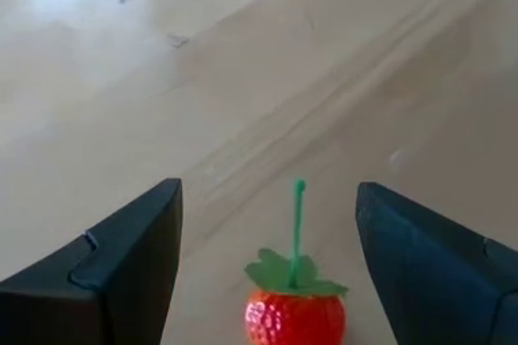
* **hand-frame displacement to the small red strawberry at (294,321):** 6 mm to the right, then 26 mm down, then 12 mm back
